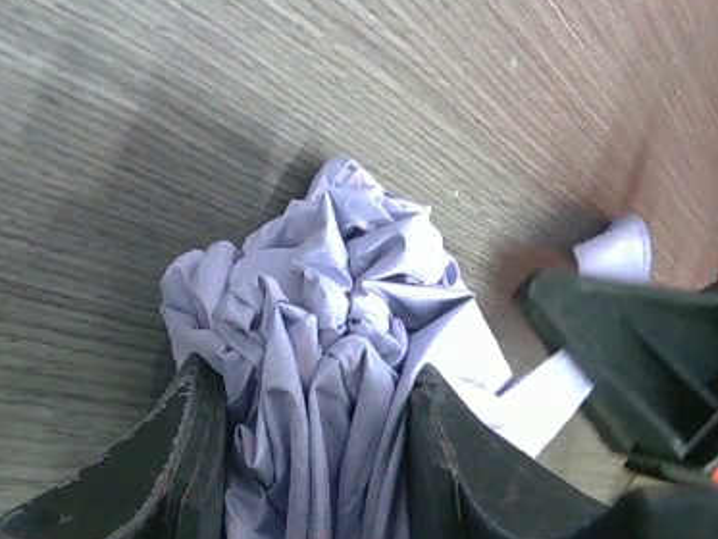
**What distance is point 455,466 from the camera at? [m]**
0.091m from the camera.

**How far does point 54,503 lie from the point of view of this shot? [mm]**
Approximately 79mm.

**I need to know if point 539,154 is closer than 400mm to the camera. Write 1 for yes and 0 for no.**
1

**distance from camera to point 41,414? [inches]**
Depth: 6.0in.

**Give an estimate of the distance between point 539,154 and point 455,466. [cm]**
I get 22.4cm.

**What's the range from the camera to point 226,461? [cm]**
12.5cm from the camera.

